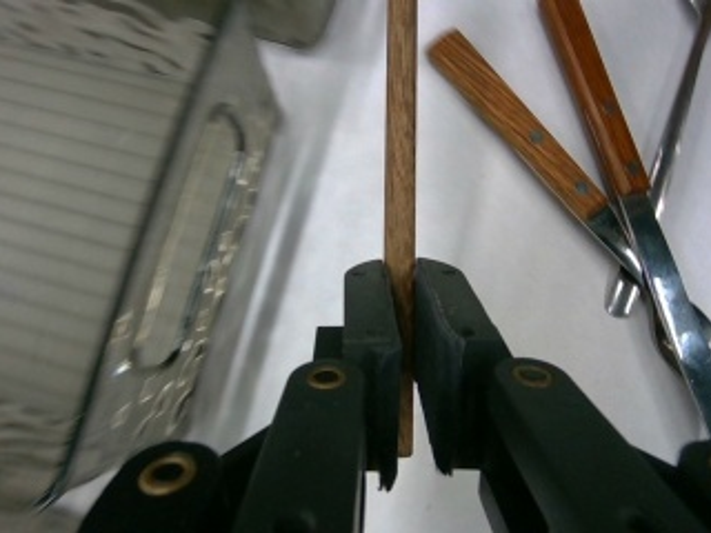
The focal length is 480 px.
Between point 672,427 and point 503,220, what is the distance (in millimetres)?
100

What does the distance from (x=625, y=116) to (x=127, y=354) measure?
209 millimetres

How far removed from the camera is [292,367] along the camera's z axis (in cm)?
19.1

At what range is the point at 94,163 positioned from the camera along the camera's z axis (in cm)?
20.9

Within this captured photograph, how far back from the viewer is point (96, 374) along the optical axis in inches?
4.56

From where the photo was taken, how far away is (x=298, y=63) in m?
0.21

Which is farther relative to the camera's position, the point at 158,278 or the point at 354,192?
the point at 354,192

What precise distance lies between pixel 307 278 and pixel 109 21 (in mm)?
153

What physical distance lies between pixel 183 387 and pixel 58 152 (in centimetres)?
12.1

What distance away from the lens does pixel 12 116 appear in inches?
8.50

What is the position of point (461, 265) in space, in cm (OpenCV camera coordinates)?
(4.3, 0.0, 19.5)

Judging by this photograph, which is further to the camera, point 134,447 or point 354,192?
point 354,192

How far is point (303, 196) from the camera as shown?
0.20 m

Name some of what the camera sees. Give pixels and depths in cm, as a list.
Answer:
- chopstick (401,134): 9.5 cm

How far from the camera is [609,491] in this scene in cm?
4.6

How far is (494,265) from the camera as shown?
0.19 metres

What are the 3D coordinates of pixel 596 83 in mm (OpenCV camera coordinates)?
(98, -74, 193)

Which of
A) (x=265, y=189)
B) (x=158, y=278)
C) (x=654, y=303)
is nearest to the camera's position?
(x=158, y=278)
